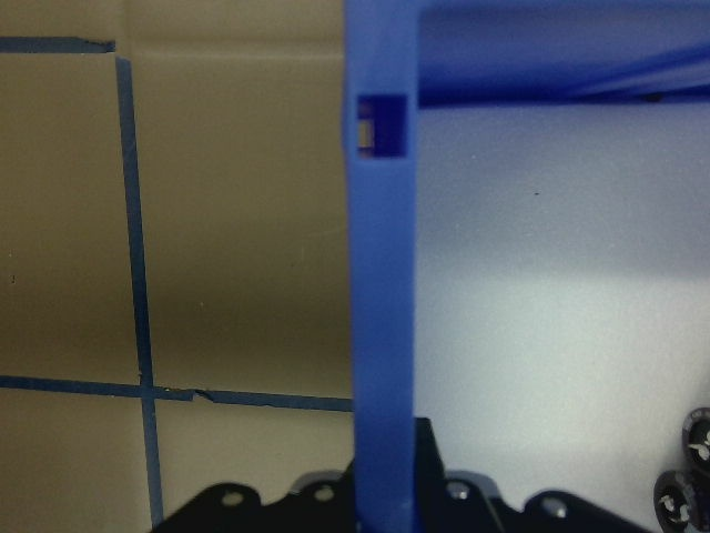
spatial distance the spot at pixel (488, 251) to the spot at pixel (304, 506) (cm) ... 14.5
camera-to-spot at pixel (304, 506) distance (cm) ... 10.9
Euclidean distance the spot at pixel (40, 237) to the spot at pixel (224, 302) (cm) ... 13.8
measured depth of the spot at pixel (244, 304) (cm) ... 35.9
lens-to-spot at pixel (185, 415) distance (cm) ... 38.1
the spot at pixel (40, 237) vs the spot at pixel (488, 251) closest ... spot at pixel (488, 251)
